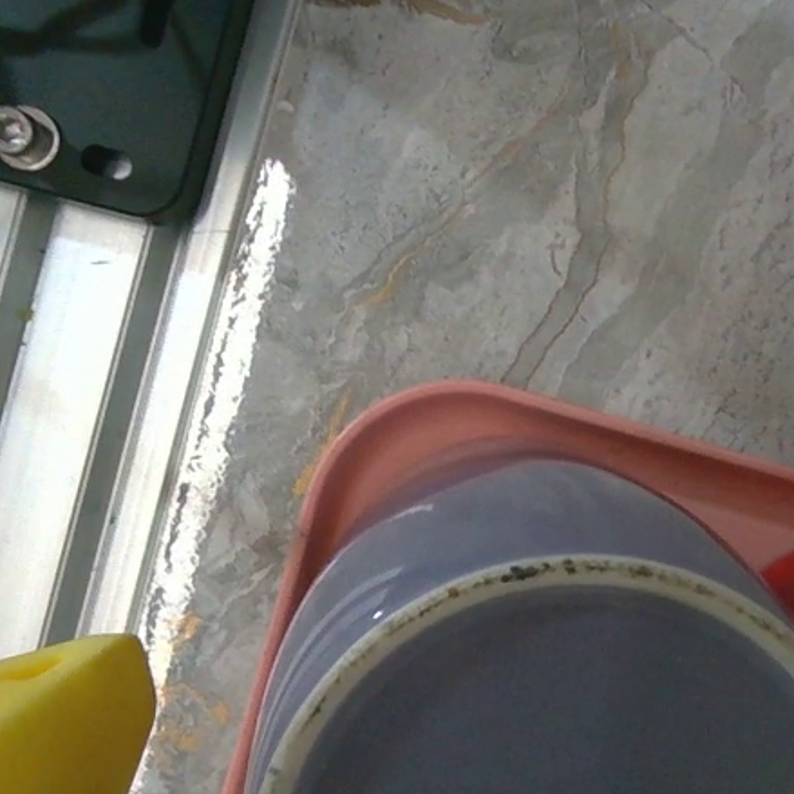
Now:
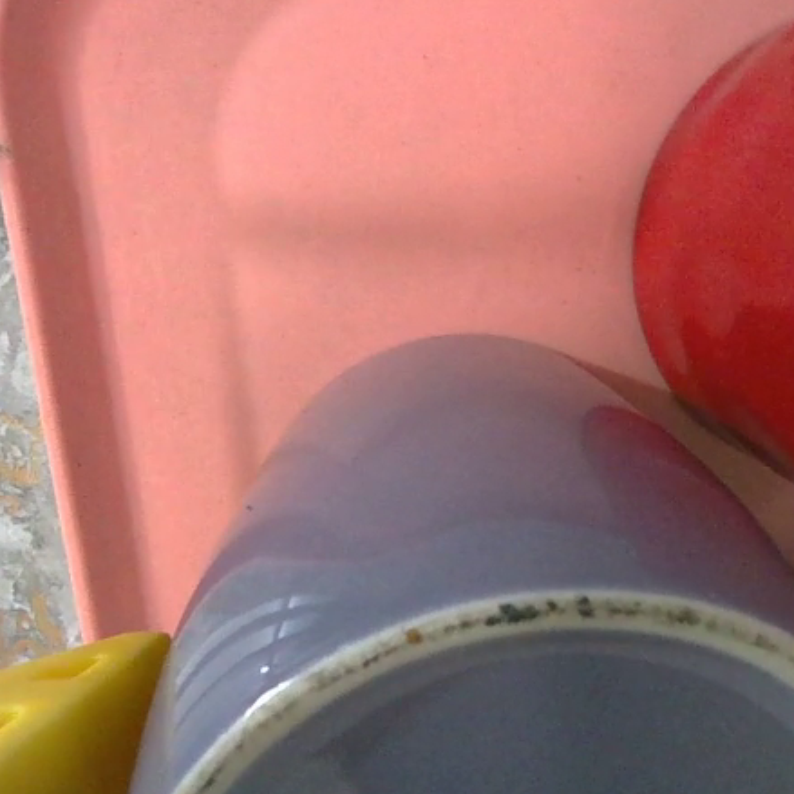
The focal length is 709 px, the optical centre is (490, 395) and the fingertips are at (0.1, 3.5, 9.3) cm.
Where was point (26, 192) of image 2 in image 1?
[303, 558]
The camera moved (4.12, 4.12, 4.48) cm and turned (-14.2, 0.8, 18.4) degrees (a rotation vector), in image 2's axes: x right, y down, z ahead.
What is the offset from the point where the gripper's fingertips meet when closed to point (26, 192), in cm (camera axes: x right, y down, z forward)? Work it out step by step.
Same point in image 1: (303, 558)
Lens distortion: small
Without the rotation = (303, 558) rotated by (14.2, -0.8, -18.4) degrees = (331, 433)
Disparity in x = 331 - 26 = 305 px
Pixels from centre = 331 - 490 = -159 px
Depth = (focal length * move right - pixels from centre * move ahead) / disparity = (709 * 4.12 - (-159) * 4.48) / 305 = (2921.08 - (-712.32)) / 305 = 3633.4 / 305 = 11.9 cm
Right of the camera = (x - centre x) * depth / focal length = (26 - 490) * 11.9 / 709 = -7.8 cm
Down from the camera = (y - centre y) * depth / focal length = (192 - 395) * 11.9 / 709 = -3.4 cm
Offset = (right, down, depth) - fingertips = (-7.8, -3.4, 11.9) - (0.1, 3.5, 9.3) = (-7.9, -6.9, 2.6) cm
Between the fingers? no
